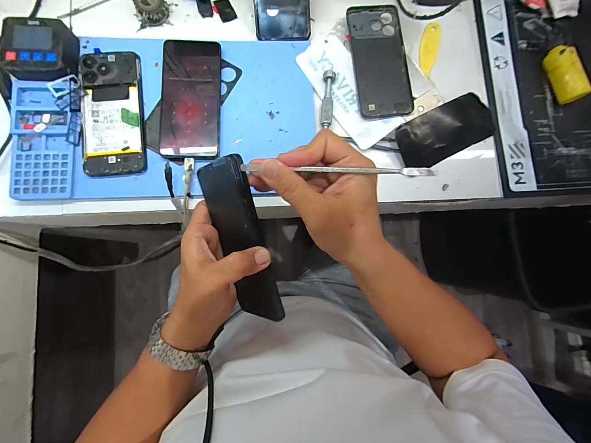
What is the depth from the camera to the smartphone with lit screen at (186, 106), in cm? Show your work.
Edges: (191, 40), (188, 157)
Physical size across the line of sight: about 15.5 cm
Apparent size = sqrt((191 - 188)^2 + (157 - 40)^2) = 117 px
Focal length: about 280 px
Depth = focal length * physical size / apparent size = 280 * 15.5 / 117 = 37.1 cm
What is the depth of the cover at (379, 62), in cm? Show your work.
Edges: (371, 5), (388, 117)
Physical size across the line of sight: about 16.3 cm
Apparent size = sqrt((388 - 371)^2 + (117 - 5)^2) = 113 px
Depth = focal length * physical size / apparent size = 280 * 16.3 / 113 = 40.4 cm
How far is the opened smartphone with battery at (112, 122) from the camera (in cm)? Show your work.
Edges: (108, 52), (115, 176)
Physical size across the line of sight: about 15.7 cm
Apparent size = sqrt((115 - 108)^2 + (176 - 52)^2) = 124 px
Depth = focal length * physical size / apparent size = 280 * 15.7 / 124 = 35.5 cm
